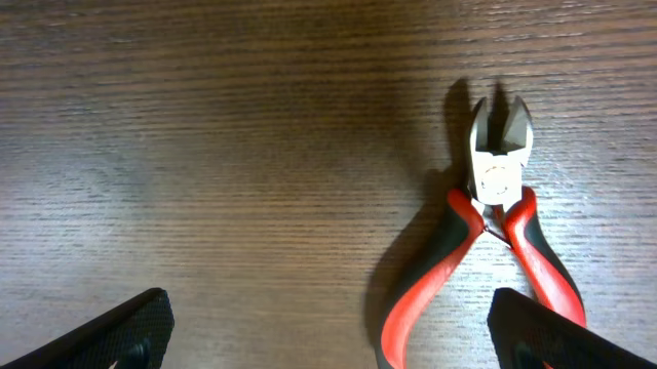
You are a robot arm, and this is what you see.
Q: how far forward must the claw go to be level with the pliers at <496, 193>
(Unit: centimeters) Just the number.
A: 1.4
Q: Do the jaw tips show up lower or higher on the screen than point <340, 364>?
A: higher
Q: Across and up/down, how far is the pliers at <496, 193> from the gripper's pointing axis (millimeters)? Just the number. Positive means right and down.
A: (49, -29)
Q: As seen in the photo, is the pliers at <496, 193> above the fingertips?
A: yes
